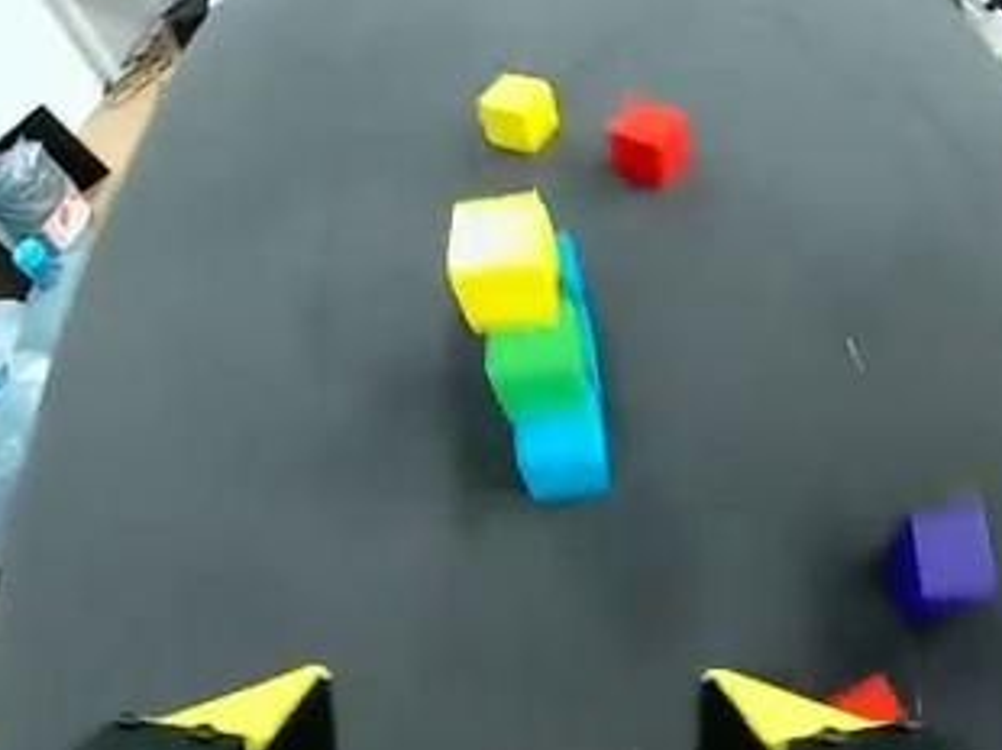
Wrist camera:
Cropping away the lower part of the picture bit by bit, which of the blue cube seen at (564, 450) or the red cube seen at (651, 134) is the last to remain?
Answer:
the red cube
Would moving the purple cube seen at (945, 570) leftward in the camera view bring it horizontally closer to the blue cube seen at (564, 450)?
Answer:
yes
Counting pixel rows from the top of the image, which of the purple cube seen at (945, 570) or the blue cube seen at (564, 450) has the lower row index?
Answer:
the blue cube
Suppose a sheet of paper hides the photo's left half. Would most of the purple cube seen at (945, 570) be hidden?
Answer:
no
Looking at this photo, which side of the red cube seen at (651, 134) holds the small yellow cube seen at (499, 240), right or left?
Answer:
left
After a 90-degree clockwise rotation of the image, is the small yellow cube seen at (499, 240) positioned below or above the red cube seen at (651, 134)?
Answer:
above
